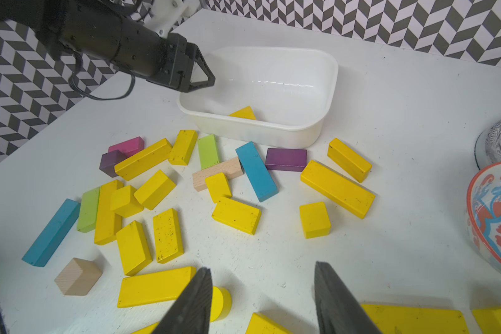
Where should a text box go to avoid covering the long bar, right or left?

Left

If the cylinder near 222,303 were moved halfway toward the long bar, would it then be left of the long bar in the camera's view?

Yes

